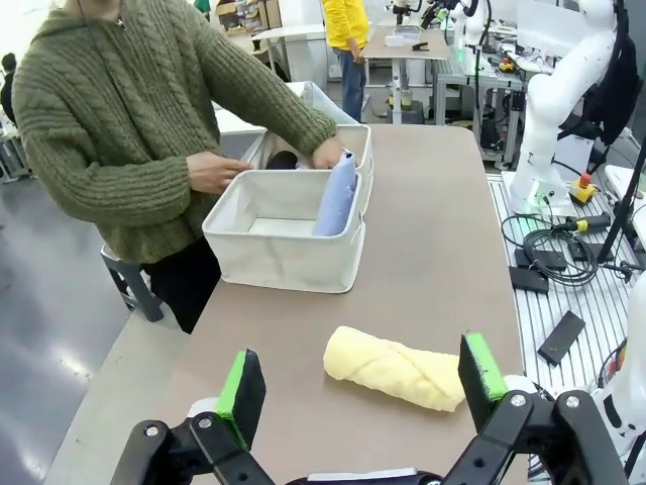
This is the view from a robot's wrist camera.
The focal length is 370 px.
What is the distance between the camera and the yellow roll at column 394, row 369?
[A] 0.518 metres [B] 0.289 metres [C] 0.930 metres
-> [A]
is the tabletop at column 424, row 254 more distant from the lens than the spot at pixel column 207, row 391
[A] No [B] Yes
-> [B]
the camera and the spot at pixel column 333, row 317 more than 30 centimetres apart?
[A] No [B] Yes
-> [B]
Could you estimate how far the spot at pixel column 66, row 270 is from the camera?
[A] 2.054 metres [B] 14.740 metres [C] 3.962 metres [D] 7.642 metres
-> [A]
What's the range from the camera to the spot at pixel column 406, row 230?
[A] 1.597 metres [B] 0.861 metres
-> [B]
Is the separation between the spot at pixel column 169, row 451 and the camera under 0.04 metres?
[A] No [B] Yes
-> [A]
